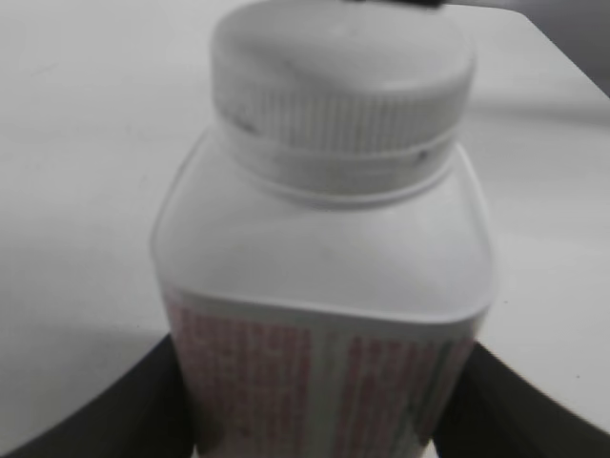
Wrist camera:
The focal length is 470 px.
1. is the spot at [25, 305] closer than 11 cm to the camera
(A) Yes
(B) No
B
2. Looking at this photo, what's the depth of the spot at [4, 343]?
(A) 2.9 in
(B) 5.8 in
B
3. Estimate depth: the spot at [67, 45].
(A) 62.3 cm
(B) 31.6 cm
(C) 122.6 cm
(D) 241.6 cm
B
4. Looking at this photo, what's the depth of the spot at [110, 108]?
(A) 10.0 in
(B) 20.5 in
A
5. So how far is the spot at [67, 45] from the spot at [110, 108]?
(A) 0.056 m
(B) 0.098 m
B
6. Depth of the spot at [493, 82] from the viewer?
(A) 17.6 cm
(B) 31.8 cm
B
